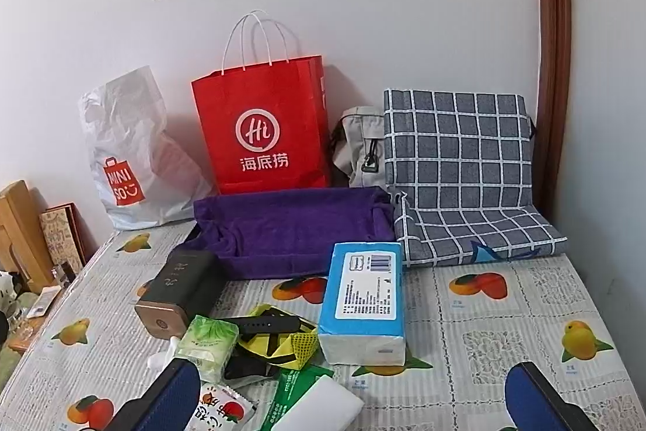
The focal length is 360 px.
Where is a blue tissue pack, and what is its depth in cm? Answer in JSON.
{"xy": [363, 301], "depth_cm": 38.8}
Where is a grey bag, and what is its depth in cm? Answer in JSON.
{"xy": [360, 132], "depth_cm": 63.5}
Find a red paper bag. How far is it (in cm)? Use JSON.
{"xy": [262, 116], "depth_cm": 59.8}
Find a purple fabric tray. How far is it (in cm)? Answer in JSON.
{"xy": [262, 235], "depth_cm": 60.7}
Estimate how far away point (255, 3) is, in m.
0.567
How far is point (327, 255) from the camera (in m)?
0.495
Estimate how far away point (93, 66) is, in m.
0.602
